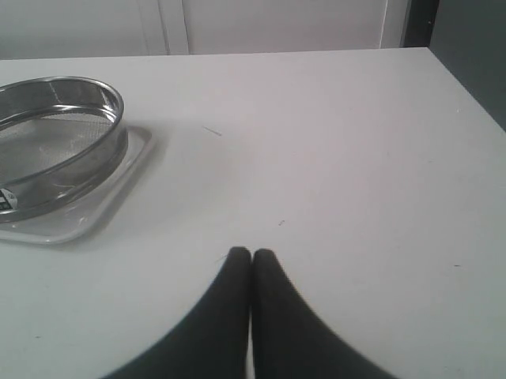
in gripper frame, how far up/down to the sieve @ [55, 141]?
5.7 centimeters down
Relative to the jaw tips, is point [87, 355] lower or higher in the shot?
Lower
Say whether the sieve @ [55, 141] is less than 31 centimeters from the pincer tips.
No
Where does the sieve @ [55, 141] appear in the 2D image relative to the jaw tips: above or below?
Above
